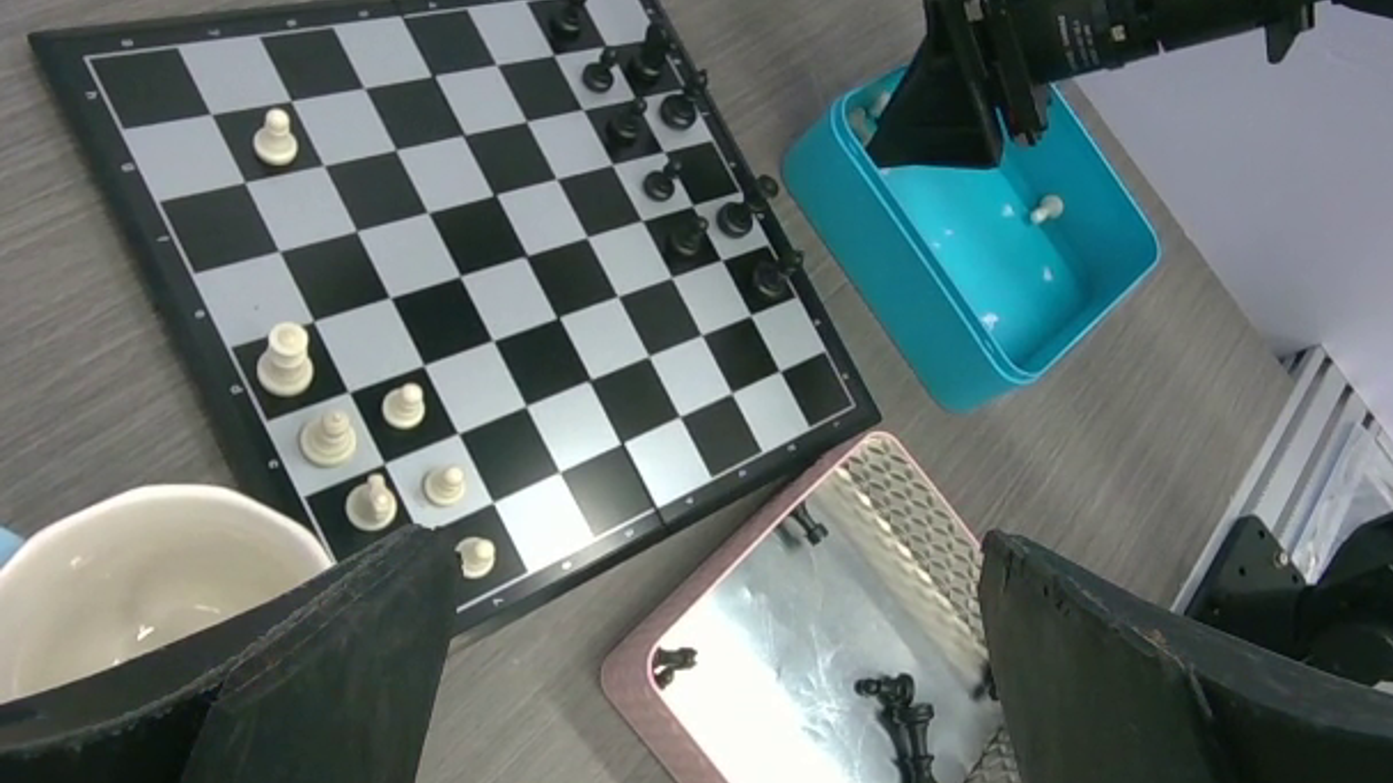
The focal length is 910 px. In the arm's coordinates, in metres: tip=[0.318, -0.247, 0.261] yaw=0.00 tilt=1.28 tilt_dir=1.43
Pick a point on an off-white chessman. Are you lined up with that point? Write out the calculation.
Off-white chessman: at (283, 368)
Going straight down, the gripper lands at: (449, 685)
Error right in the image ≈ -0.078 m
Error up in the image ≈ 0.106 m
Image right, in the arm's axes = (cos(yaw), sin(yaw)) = (cos(0.00), sin(0.00)) = (1.000, 0.000)
Image up, in the arm's axes = (-sin(yaw), cos(yaw)) = (0.000, 1.000)
Move = error right * image right + error up * image up = -0.078 * (1.000, 0.000) + 0.106 * (0.000, 1.000) = (-0.078, 0.106) m
New position = tip + move = (0.318, -0.247) + (-0.078, 0.106) = (0.240, -0.141) m
Length of the move = sqrt((-0.078)^2 + 0.106^2) = 0.132 m
Lined up (within 0.02 m)? 0.132 >= 0.02, so no
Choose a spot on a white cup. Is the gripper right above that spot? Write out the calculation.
White cup: at (154, 563)
Going straight down, the gripper lands at: (449, 685)
Error right in the image ≈ -0.098 m
Error up in the image ≈ 0.020 m
Image right, in the arm's axes = (cos(yaw), sin(yaw)) = (cos(0.00), sin(0.00)) = (1.000, 0.000)
Image up, in the arm's axes = (-sin(yaw), cos(yaw)) = (0.000, 1.000)
Move = error right * image right + error up * image up = -0.098 * (1.000, 0.000) + 0.020 * (0.000, 1.000) = (-0.098, 0.020) m
New position = tip + move = (0.318, -0.247) + (-0.098, 0.020) = (0.220, -0.227) m
Length of the move = sqrt((-0.098)^2 + 0.020^2) = 0.100 m
Lined up (within 0.02 m)? 0.100 >= 0.02, so no
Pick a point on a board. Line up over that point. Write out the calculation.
Board: at (462, 237)
Going straight down, the gripper lands at: (449, 685)
Error right in the image ≈ -0.019 m
Error up in the image ≈ 0.186 m
Image right, in the arm's axes = (cos(yaw), sin(yaw)) = (cos(0.00), sin(0.00)) = (1.000, 0.000)
Image up, in the arm's axes = (-sin(yaw), cos(yaw)) = (0.000, 1.000)
Move = error right * image right + error up * image up = -0.019 * (1.000, 0.000) + 0.186 * (0.000, 1.000) = (-0.019, 0.186) m
New position = tip + move = (0.318, -0.247) + (-0.019, 0.186) = (0.299, -0.061) m
Length of the move = sqrt((-0.019)^2 + 0.186^2) = 0.187 m
Lined up already (within 0.02 m)? 0.187 >= 0.02, so no
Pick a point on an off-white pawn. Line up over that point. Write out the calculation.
Off-white pawn: at (278, 145)
Going straight down, the gripper lands at: (449, 685)
Error right in the image ≈ -0.096 m
Error up in the image ≈ 0.202 m
Image right, in the arm's axes = (cos(yaw), sin(yaw)) = (cos(0.00), sin(0.00)) = (1.000, 0.000)
Image up, in the arm's axes = (-sin(yaw), cos(yaw)) = (0.000, 1.000)
Move = error right * image right + error up * image up = -0.096 * (1.000, 0.000) + 0.202 * (0.000, 1.000) = (-0.096, 0.202) m
New position = tip + move = (0.318, -0.247) + (-0.096, 0.202) = (0.222, -0.045) m
Length of the move = sqrt((-0.096)^2 + 0.202^2) = 0.224 m
Lined up already (within 0.02 m)? 0.224 >= 0.02, so no
